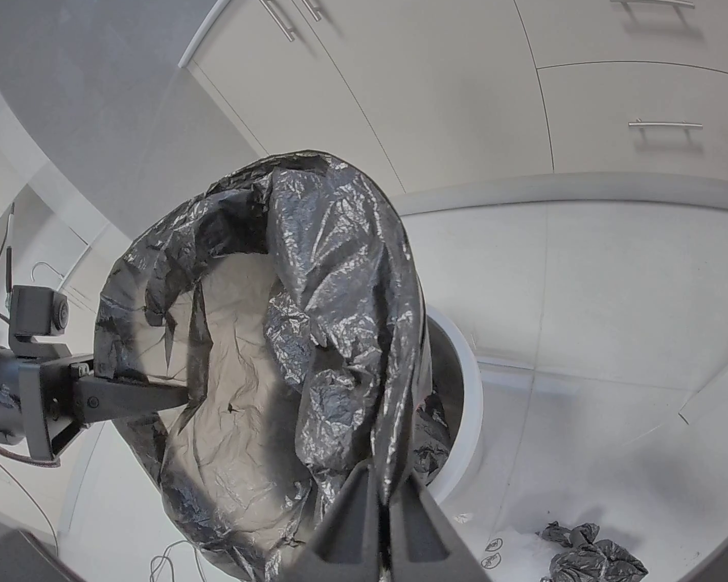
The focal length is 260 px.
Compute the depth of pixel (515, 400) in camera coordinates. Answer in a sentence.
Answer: Pixel (515, 400) sits 35.0 cm from the camera.
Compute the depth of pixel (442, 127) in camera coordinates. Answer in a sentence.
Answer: Pixel (442, 127) sits 52.2 cm from the camera.
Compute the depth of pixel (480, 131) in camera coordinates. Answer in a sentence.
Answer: Pixel (480, 131) sits 48.9 cm from the camera.
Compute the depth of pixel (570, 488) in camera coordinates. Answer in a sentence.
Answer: Pixel (570, 488) sits 22.9 cm from the camera.
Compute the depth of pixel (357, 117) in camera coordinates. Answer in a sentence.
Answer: Pixel (357, 117) sits 58.6 cm from the camera.
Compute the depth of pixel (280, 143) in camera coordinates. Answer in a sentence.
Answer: Pixel (280, 143) sits 74.0 cm from the camera.
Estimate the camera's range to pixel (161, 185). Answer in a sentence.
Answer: From the look of it, pixel (161, 185) is 58.7 cm from the camera.
